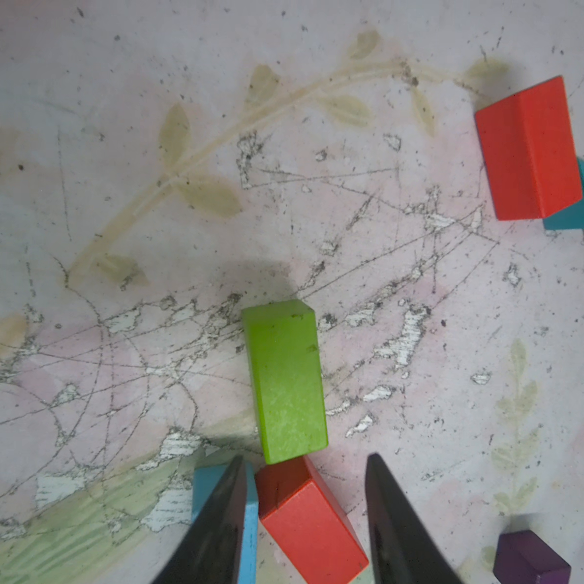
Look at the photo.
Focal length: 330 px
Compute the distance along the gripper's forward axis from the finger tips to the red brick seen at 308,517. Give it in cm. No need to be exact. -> 3 centimetres
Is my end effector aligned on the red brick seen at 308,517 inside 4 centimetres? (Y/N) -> N
